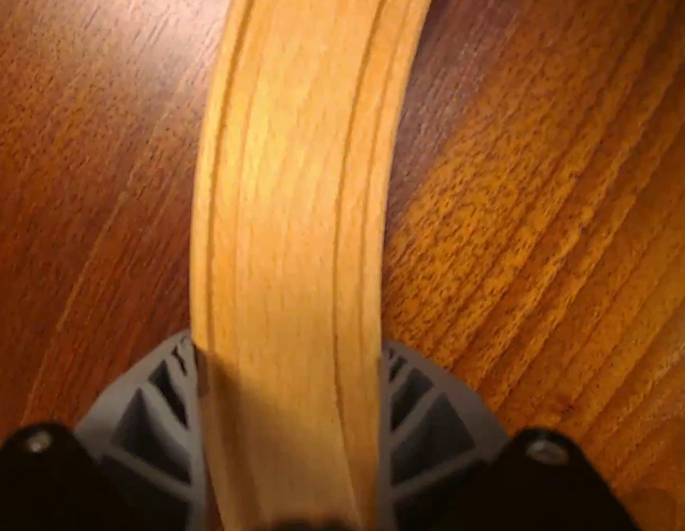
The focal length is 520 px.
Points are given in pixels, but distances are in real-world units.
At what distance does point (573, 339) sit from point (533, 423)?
2.5cm

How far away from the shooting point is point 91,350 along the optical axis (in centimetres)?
13.3

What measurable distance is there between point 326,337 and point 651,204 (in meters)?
0.094

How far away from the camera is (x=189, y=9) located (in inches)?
4.74

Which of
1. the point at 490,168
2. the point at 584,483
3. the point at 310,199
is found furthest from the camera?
the point at 490,168

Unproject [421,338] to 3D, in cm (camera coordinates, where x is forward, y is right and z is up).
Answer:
(13.7, 2.1, -1.9)

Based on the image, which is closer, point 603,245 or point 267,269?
point 267,269

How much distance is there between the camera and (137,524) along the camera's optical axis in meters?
0.065

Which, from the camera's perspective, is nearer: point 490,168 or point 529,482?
point 529,482

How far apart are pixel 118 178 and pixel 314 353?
67 mm

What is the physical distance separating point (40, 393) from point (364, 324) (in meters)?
0.093

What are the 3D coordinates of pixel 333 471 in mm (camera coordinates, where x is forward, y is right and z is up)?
(117, -1, -46)

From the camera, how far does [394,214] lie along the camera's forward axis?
0.433 feet

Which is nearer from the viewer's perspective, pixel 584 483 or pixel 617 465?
pixel 584 483

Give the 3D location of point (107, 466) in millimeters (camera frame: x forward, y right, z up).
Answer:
(79, -37, -32)

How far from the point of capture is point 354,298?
4.45 inches

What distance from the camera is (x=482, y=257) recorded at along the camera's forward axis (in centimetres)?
13.5

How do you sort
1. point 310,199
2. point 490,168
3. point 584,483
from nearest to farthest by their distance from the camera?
point 584,483 < point 310,199 < point 490,168

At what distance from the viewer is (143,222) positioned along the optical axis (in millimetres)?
128

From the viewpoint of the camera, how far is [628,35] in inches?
5.05

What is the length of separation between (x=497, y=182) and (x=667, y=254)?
0.052 m

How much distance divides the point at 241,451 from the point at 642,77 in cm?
13.8

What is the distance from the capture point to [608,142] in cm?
13.2
